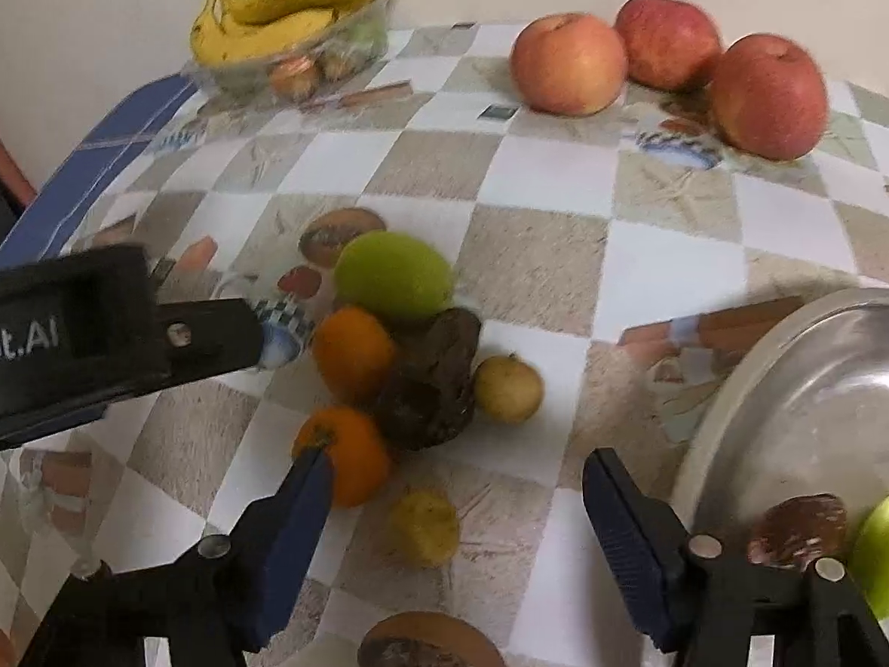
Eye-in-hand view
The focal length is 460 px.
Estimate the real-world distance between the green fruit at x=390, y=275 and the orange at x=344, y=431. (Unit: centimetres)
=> 6.0 centimetres.
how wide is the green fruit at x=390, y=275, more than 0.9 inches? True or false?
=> True.
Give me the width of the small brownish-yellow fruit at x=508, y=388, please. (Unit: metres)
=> 0.023 metres.
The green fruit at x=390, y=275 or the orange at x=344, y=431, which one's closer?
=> The orange.
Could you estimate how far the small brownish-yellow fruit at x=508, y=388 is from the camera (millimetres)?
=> 150 millimetres.
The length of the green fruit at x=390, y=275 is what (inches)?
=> 1.9 inches.
